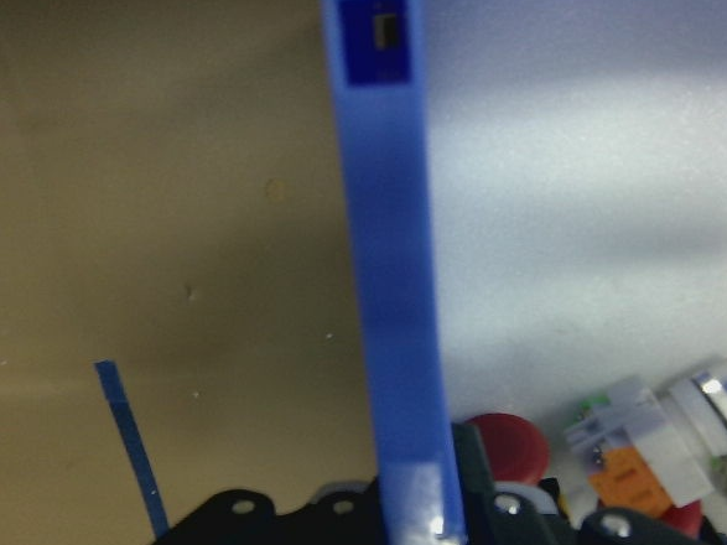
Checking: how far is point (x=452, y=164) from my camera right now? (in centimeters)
Approximately 19.8 centimeters.

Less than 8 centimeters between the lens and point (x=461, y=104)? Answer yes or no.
No.

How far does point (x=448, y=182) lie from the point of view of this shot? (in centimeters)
Approximately 20.0 centimeters.

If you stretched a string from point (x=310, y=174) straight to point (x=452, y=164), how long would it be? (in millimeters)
Approximately 57 millimeters.

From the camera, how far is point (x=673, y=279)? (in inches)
Approximately 8.1 inches.

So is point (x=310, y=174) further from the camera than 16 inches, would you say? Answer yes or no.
No.

